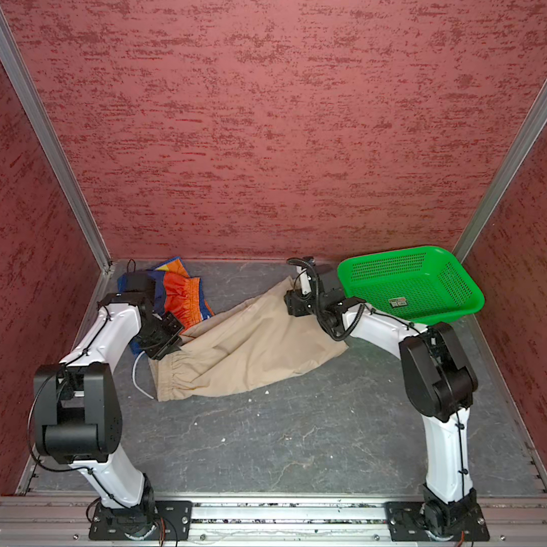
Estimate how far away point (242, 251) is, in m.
1.244
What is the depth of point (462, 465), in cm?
62.1
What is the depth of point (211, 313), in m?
1.080
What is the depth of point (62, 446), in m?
0.473
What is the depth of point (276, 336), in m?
1.034
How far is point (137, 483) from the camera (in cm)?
64.4
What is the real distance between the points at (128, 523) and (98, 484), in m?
0.185
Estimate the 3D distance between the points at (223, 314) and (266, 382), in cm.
24.1
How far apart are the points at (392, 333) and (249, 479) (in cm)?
46.5
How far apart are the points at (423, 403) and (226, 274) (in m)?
0.792
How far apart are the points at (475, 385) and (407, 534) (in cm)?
38.0
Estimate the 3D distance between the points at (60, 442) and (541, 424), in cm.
103.9
